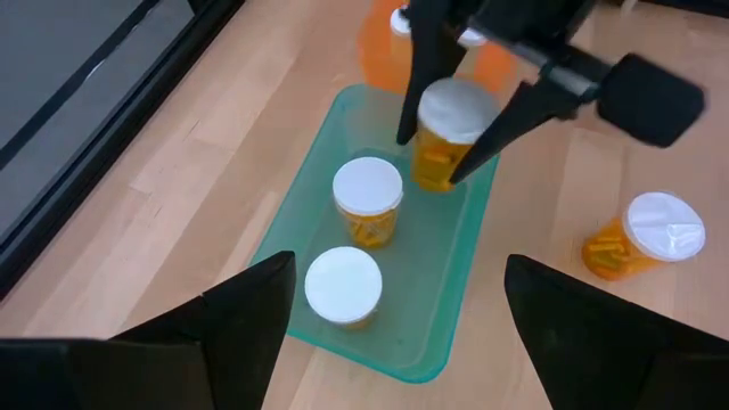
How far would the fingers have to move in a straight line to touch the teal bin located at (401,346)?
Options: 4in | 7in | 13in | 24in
7in
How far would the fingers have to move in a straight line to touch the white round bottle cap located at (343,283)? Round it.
4in
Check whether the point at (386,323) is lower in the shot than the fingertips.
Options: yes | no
yes
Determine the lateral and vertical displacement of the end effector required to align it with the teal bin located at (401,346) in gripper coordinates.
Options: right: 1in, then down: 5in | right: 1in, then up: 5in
right: 1in, then down: 5in
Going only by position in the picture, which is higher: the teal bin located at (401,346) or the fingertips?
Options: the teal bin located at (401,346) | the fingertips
the fingertips
